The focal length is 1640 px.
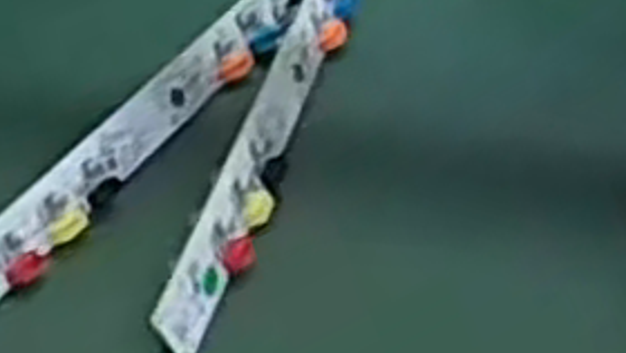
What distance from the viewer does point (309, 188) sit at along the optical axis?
74.1 cm

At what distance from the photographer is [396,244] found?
2.346 feet

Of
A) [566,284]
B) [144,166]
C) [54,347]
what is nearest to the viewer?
[54,347]

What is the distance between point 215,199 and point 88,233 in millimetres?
46

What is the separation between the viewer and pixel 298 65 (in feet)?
2.145

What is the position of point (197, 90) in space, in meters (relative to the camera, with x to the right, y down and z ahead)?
(-0.045, -0.034, 0.641)

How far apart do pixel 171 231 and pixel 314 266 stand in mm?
177

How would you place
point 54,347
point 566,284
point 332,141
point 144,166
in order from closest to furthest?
point 54,347 → point 144,166 → point 566,284 → point 332,141

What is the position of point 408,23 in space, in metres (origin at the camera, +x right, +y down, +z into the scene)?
(0.047, -0.075, 0.807)

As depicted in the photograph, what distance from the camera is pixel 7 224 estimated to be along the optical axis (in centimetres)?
56.4

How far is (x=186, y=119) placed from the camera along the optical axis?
628 millimetres

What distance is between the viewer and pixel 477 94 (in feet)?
2.449

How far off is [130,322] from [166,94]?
0.405 ft

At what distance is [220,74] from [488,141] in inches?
5.20

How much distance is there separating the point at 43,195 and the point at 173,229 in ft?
0.159

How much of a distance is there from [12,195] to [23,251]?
25 mm

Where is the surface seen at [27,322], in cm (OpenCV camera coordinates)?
(-9.3, 4.8, 53.7)

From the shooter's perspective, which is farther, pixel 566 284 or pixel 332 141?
pixel 332 141

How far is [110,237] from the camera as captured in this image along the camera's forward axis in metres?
0.570

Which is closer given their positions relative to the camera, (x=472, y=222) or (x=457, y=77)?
(x=472, y=222)

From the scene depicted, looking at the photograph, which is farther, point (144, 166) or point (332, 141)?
point (332, 141)

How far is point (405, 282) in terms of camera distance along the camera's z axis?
0.711 metres

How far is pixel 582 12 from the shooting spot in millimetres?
773
